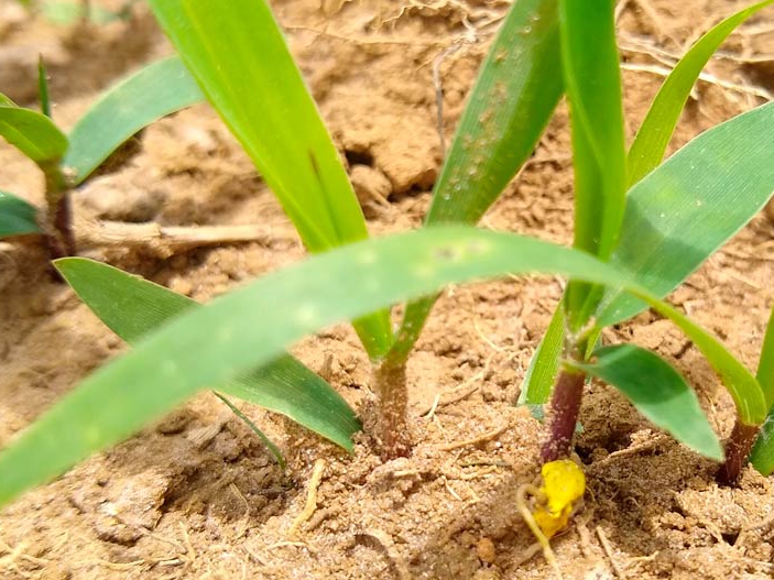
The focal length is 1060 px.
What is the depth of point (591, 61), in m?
0.107
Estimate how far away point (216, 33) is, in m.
0.114
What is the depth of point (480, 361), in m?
0.149
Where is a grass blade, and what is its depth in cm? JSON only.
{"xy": [691, 212], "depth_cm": 11.8}
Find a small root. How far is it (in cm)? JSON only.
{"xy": [166, 234], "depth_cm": 15.9}
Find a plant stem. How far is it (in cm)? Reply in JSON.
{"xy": [391, 408], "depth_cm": 12.9}
